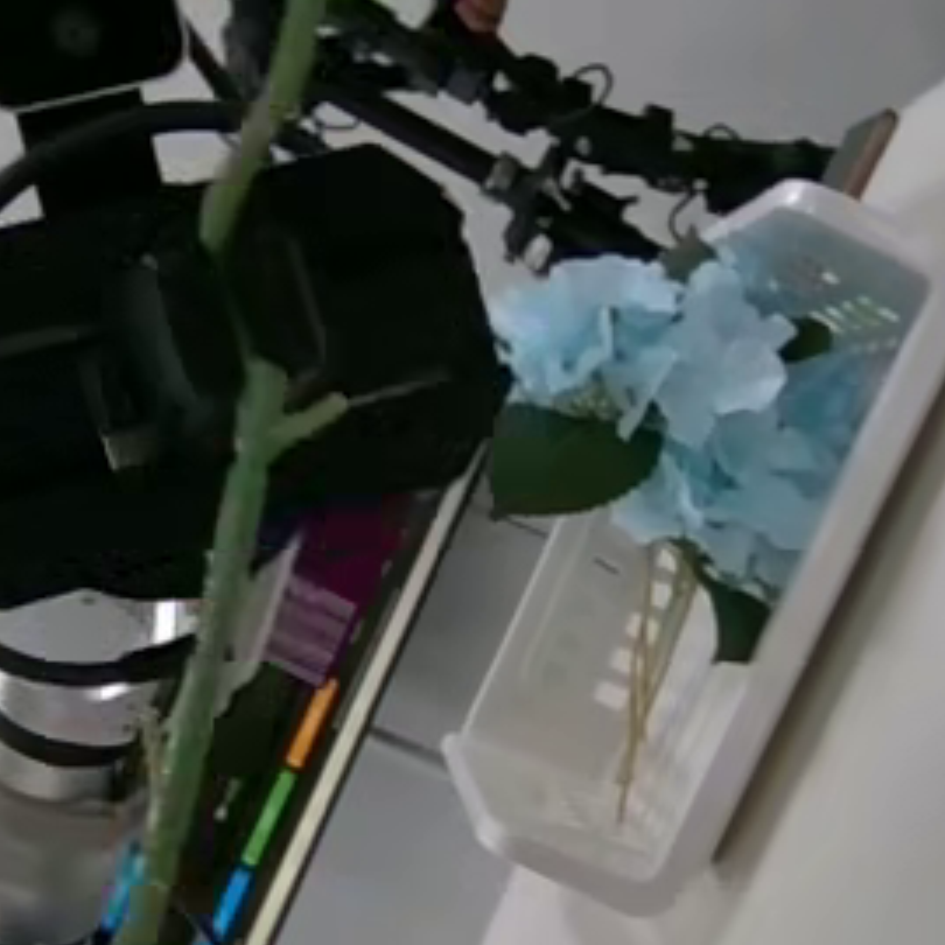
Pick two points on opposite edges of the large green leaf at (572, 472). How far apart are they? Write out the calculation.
Actual span ~ 4.9 cm
Opposite edges: (567, 511), (581, 417)
Span in the image = sqrt((581 - 567)**2 + (511 - 417)**2) = 95 px
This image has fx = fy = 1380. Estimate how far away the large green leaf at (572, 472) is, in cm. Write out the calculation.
Distance = focal length * actual span / span in the image = 1380 * 4.9 / 95 = 71.2 cm
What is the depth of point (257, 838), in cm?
206.7
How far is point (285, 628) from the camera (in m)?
2.179
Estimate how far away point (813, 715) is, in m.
0.681
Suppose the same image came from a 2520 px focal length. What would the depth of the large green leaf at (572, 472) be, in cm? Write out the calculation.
Distance = focal length * actual span / span in the image = 2520 * 4.9 / 95 = 130.0 cm
